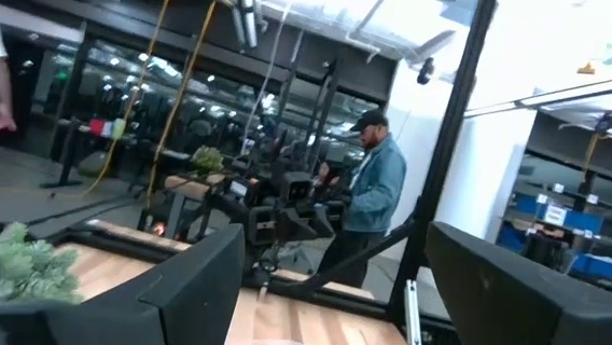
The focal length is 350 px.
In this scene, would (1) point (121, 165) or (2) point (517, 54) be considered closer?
(2) point (517, 54)

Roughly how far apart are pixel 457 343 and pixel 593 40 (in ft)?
11.88

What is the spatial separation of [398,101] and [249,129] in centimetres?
188.6

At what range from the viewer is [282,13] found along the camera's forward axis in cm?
434.0

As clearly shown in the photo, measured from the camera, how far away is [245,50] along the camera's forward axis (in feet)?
14.44

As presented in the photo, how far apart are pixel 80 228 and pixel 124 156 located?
378.5cm

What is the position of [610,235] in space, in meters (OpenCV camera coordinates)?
(3.546, 0.735, 3.987)

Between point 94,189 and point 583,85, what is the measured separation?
17.152 ft

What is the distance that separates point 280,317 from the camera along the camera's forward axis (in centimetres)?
67.1

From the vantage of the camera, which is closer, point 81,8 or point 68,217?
point 68,217

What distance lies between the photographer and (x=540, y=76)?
11.977 feet

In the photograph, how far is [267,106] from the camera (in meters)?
4.30

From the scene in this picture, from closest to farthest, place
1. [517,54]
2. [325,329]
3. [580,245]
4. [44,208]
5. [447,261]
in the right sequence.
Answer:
1. [447,261]
2. [325,329]
3. [44,208]
4. [517,54]
5. [580,245]

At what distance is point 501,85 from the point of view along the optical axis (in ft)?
12.70

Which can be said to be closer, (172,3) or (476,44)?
(476,44)

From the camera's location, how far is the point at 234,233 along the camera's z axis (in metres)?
0.10

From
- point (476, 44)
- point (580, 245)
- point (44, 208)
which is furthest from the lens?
point (580, 245)

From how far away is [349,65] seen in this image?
450.8 cm

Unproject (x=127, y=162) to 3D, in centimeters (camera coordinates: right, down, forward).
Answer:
(-213.8, -12.1, 417.9)

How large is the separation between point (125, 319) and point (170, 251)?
83.5 centimetres

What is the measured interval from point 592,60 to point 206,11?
4.19 meters

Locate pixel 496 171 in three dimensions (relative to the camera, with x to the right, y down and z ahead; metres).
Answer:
(2.131, -0.004, 3.877)

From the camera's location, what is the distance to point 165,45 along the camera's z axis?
4303 millimetres
